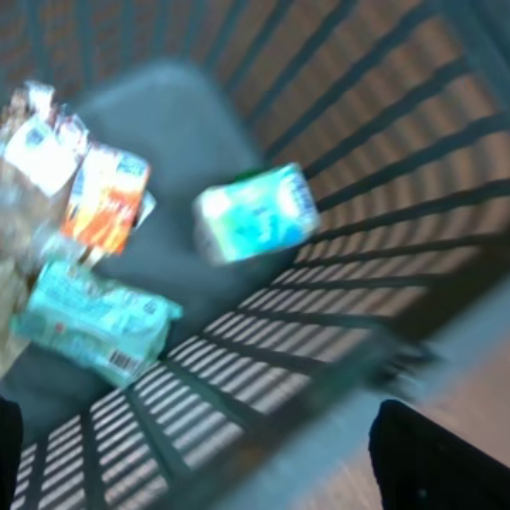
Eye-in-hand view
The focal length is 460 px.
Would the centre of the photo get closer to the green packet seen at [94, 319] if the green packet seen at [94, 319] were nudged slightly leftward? no
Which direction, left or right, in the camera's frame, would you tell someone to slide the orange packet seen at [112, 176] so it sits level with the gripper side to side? right
